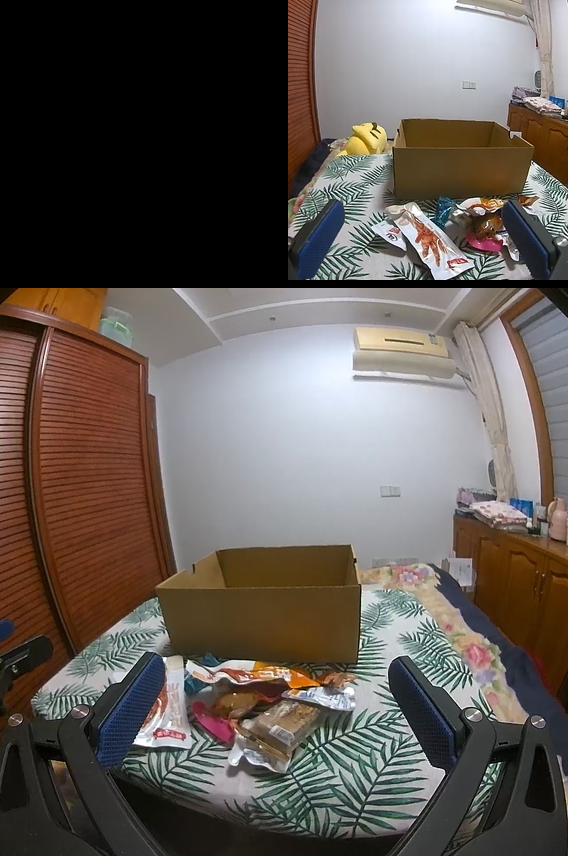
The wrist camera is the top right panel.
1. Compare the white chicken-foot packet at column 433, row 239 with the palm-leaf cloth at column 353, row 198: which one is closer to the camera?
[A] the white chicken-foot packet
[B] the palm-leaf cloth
[A] the white chicken-foot packet
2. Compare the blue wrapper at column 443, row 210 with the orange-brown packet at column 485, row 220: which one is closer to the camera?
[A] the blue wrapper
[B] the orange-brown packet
[B] the orange-brown packet
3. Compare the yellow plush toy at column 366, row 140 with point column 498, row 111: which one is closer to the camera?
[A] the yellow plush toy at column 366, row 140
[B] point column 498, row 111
[A] the yellow plush toy at column 366, row 140
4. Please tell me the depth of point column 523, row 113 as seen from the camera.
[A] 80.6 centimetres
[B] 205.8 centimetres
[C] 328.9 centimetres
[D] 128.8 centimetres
[B] 205.8 centimetres
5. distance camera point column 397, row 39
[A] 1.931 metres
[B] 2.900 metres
[A] 1.931 metres
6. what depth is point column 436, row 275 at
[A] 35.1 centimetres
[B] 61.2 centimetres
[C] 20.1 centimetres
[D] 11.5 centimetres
[C] 20.1 centimetres
